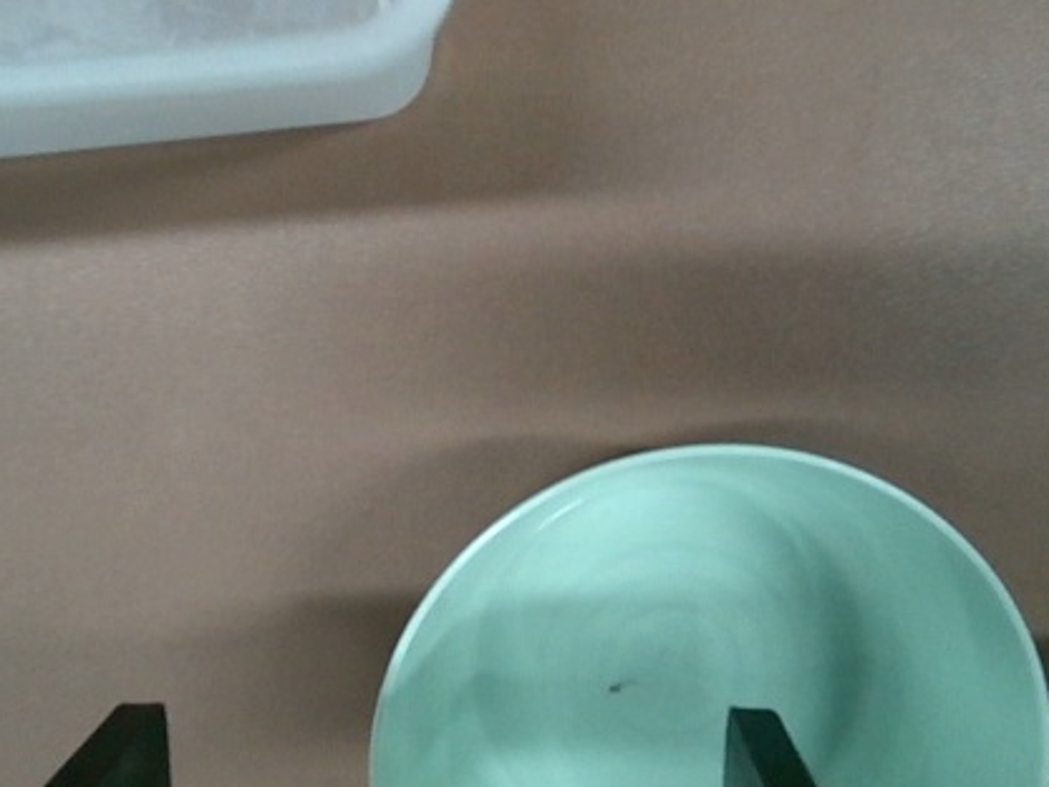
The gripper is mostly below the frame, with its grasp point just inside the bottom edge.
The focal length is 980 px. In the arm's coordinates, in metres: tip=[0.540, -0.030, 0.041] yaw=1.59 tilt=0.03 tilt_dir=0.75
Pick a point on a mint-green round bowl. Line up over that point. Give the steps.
Mint-green round bowl: at (682, 583)
Going straight down, the gripper lands at: (453, 685)
Offset right in the image ≈ 0.049 m
Offset up in the image ≈ 0.017 m
Image right, in the arm's axes = (cos(yaw), sin(yaw)) = (cos(1.59), sin(1.59)) = (-0.019, 1.000)
Image up, in the arm's axes = (-sin(yaw), cos(yaw)) = (-1.000, -0.019)
Move = offset right · image right + offset up · image up = 0.049 · (-0.019, 1.000) + 0.017 · (-1.000, -0.019) = (-0.018, 0.049) m
Target = tip + move = (0.540, -0.030) + (-0.018, 0.049) = (0.522, 0.019) m
Length of the move = √((-0.018)² + 0.049²) = 0.052 m
Lined up to begin with (within 0.02 m)? 0.052 ≥ 0.02, so no
